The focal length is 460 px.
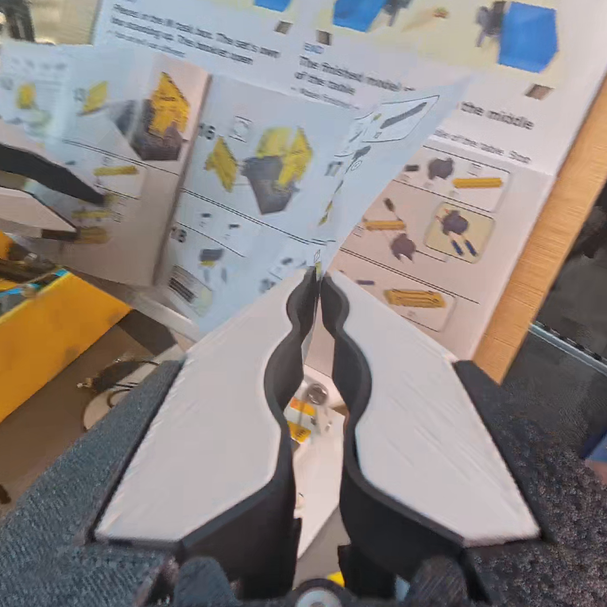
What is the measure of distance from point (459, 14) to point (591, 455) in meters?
0.34

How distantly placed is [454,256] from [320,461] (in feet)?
0.79

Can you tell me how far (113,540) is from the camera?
6.4cm

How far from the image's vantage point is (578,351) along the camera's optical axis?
1.58 m

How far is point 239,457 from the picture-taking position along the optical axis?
75mm

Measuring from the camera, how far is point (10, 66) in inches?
12.90

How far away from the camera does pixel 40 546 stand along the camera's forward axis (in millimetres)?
63

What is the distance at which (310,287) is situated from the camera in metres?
0.12

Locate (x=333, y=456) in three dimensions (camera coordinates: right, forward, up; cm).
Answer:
(2.8, 39.1, -13.2)

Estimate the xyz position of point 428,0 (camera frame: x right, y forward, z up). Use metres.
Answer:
(0.058, 0.212, 0.137)

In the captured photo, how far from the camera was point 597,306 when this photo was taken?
1.86 meters

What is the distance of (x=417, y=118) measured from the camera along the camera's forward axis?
0.458 feet

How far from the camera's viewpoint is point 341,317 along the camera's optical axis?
110 mm

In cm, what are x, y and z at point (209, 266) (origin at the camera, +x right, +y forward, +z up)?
(-5.1, 26.6, 2.0)
